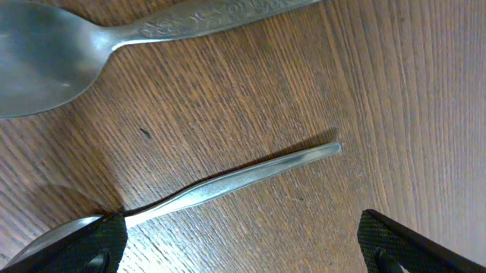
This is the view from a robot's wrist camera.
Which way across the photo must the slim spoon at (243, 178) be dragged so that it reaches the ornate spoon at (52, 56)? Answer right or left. left
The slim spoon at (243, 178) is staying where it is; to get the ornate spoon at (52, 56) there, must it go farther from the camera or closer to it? farther
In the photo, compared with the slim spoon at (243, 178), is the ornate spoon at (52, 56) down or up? up
